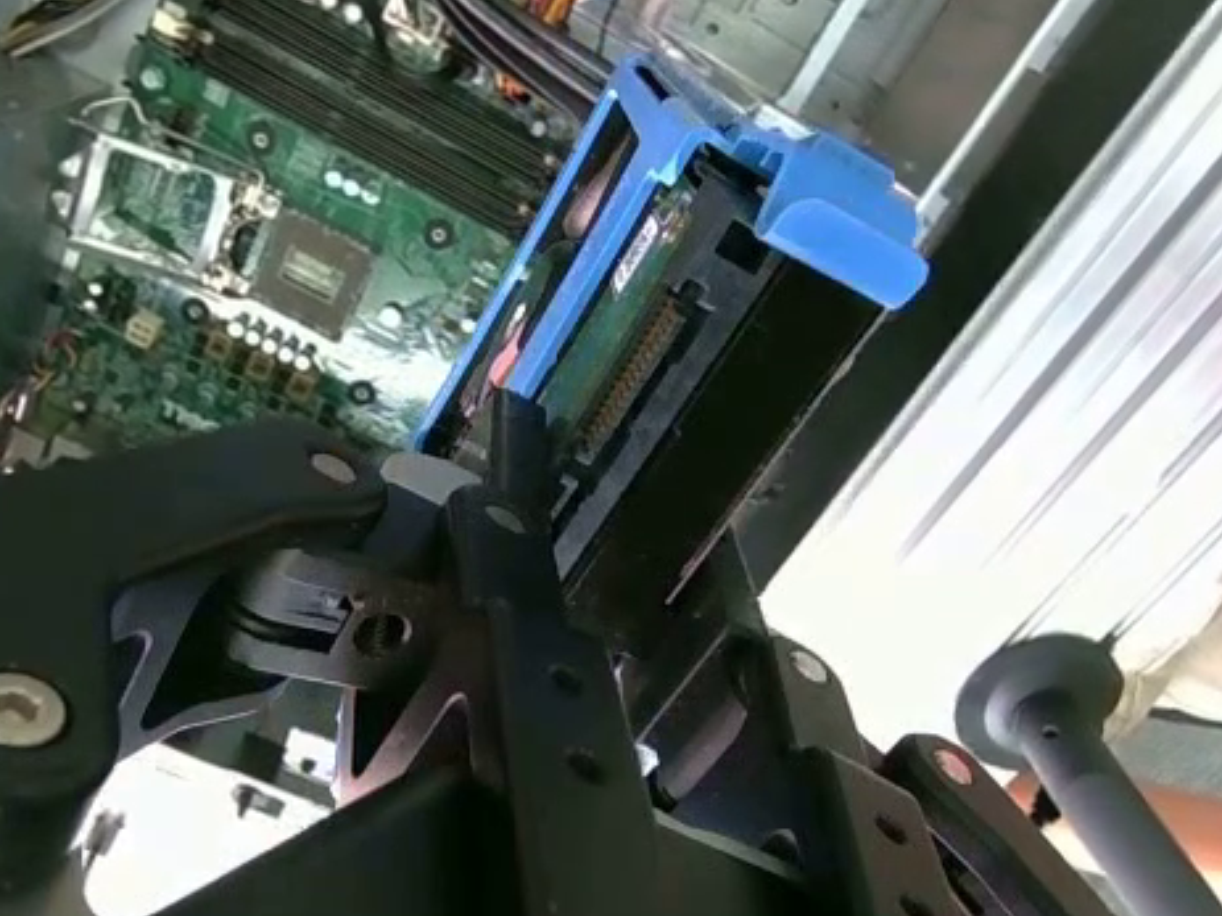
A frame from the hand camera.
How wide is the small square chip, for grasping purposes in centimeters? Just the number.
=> 4.3
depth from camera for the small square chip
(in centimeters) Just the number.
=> 41.3
